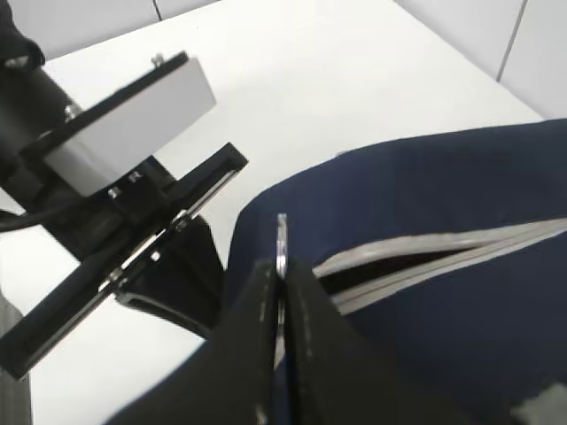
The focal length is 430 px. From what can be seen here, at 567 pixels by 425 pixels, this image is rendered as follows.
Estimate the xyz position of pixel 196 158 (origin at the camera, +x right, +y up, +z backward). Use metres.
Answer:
(-0.111, 0.048, -0.538)

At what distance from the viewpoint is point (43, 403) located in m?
0.37

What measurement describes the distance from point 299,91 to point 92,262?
43.5 cm

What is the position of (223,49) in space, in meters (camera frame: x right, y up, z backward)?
(-0.096, 0.229, -0.678)

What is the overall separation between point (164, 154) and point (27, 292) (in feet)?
0.70

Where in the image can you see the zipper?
[417, 257]

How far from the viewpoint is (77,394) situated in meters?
0.38

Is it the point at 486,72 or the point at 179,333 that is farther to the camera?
the point at 486,72

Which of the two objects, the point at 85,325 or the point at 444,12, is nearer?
the point at 85,325

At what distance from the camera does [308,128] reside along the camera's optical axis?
1.794ft

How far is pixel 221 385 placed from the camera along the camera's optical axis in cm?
6.5

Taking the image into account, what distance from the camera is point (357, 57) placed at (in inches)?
24.50

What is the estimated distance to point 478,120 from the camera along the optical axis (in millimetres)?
518

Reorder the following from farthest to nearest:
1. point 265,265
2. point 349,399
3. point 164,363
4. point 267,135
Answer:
point 267,135
point 164,363
point 265,265
point 349,399

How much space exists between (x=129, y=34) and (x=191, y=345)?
56.6 centimetres

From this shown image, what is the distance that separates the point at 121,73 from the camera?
66.7 cm

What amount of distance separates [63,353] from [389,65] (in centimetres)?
51.5

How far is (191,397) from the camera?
61 millimetres
